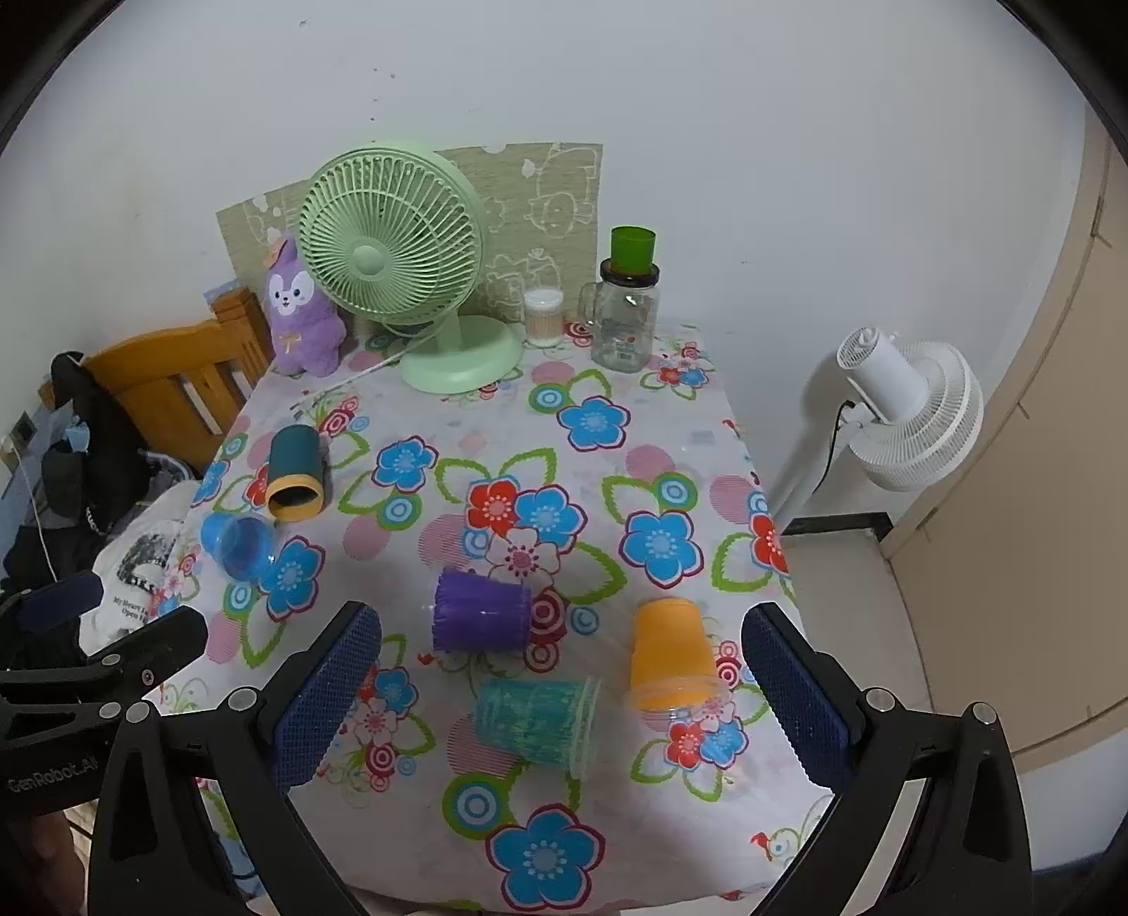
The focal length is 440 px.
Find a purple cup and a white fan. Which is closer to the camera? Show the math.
Purple cup: pixel (479, 615), depth ≈ 30.0 cm
White fan: pixel (914, 424), depth ≈ 52.4 cm
Comparison: 30.0 < 52.4
Answer: purple cup
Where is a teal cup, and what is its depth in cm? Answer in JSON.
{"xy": [538, 720], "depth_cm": 24.9}
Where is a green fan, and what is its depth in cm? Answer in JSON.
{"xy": [393, 233], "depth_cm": 33.0}
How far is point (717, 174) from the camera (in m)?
0.462
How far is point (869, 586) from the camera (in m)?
1.127
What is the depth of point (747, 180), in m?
0.463
